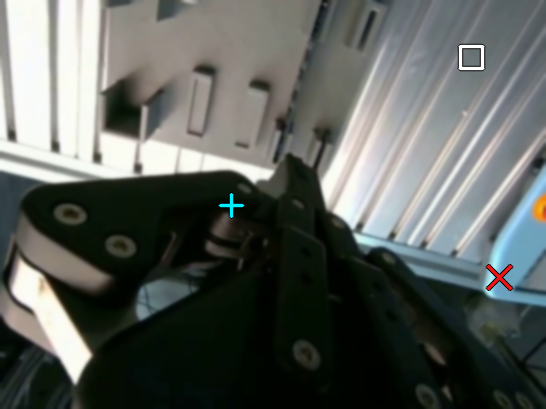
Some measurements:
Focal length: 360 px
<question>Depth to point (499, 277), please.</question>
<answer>About 373 millimeters</answer>
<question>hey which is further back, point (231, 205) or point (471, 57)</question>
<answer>Point (471, 57)</answer>
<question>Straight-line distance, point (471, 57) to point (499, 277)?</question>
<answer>About 223 millimeters</answer>
